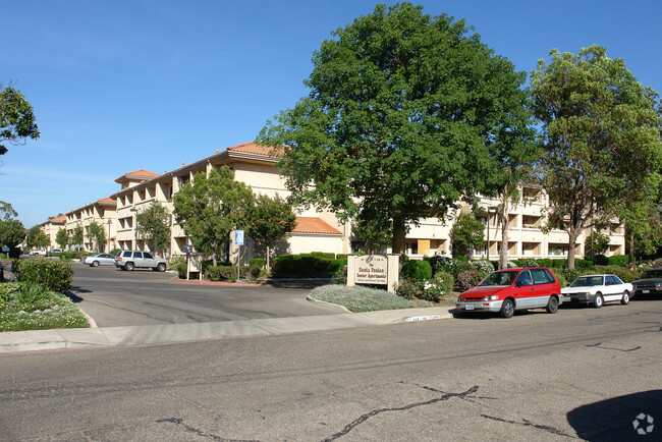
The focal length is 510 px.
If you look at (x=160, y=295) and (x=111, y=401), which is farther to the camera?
(x=160, y=295)

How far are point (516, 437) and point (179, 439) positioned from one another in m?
3.45

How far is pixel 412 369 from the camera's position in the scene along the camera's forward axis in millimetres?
8367

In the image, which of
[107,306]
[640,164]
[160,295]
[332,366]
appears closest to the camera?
[332,366]

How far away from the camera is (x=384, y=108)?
18438 millimetres

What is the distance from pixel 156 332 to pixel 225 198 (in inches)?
718

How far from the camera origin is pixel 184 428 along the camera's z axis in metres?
5.38

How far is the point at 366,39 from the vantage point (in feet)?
68.5

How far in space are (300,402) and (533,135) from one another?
17993 mm

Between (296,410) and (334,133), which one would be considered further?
(334,133)

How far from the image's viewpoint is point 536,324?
14.6 meters

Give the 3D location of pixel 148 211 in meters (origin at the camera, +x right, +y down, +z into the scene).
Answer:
(-16.37, -0.87, 45.47)

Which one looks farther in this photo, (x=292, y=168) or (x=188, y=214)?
(x=188, y=214)

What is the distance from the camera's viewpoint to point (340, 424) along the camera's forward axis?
219 inches

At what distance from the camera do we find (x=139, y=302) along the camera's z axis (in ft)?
55.4

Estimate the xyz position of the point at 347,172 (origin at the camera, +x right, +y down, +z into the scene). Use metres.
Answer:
(0.62, -1.79, 18.80)

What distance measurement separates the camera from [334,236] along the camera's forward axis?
39344 millimetres

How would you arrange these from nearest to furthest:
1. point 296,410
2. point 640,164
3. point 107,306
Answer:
1. point 296,410
2. point 107,306
3. point 640,164

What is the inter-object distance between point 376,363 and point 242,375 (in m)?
2.37

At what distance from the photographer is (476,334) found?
1252 cm

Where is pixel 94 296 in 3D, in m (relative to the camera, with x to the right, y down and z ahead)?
(-8.39, 2.69, 17.98)

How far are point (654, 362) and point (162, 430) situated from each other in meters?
8.52

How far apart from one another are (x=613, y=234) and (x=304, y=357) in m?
70.8
